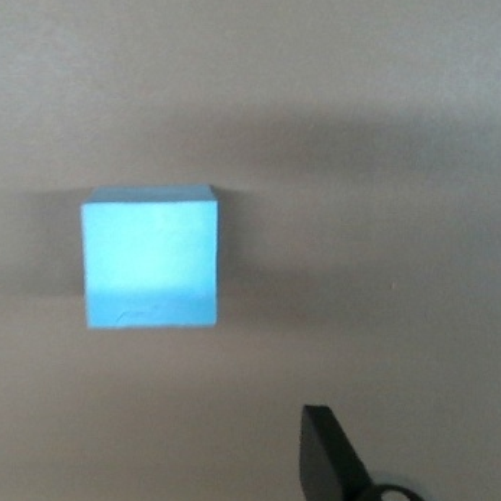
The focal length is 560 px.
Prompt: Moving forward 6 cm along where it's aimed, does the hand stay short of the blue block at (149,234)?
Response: yes

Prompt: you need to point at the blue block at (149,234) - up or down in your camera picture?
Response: up

